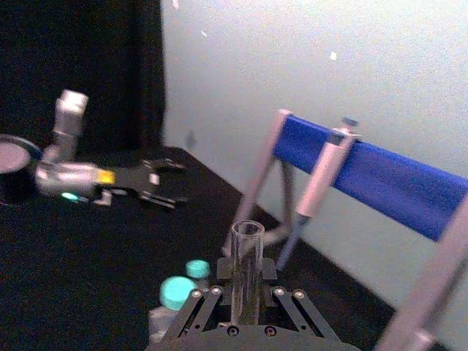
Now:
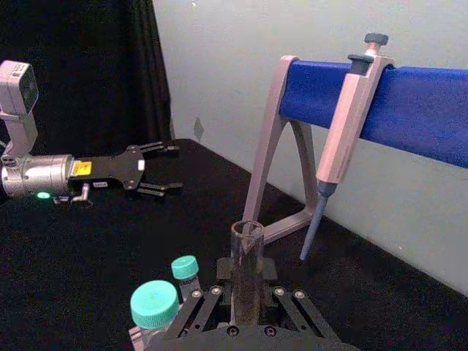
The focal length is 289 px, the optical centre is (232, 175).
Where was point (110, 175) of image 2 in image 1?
[128, 185]
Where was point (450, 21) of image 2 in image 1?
[402, 109]
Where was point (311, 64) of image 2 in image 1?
[302, 122]
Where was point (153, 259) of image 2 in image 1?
[153, 257]
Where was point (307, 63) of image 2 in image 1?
[299, 120]
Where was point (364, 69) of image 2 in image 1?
[339, 142]
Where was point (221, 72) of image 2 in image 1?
[221, 97]
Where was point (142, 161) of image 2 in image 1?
[155, 176]
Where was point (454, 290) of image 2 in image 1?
[386, 302]
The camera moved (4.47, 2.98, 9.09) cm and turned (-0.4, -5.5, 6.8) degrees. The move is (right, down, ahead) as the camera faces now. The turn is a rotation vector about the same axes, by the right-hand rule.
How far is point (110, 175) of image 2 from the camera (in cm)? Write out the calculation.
Same point in image 1: (128, 185)
Lens distortion: small
Without the rotation = (128, 185) rotated by (0.4, 5.5, -6.8) degrees = (160, 193)
Disparity in x = 160 - 110 = 50 px
Pixels from centre = 160 - 232 = -72 px
Depth = (focal length * move right - pixels from centre * move ahead) / disparity = (289 * 4.47 - (-72) * 9.09) / 50 = (1291.83 - (-654.48)) / 50 = 1946.31 / 50 = 38.9 cm
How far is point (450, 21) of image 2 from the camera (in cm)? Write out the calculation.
Same point in image 1: (402, 109)
Lens distortion: small
Without the rotation = (402, 109) rotated by (0.4, 5.5, -6.8) degrees = (432, 80)
Disparity in y = 80 - 21 = 59 px
Pixels from centre = 80 - 175 = -95 px
Depth = (focal length * move down - pixels from centre * move ahead) / disparity = (289 * 2.98 - (-95) * 9.09) / 59 = (861.22 - (-863.55)) / 59 = 1724.77 / 59 = 29.2 cm
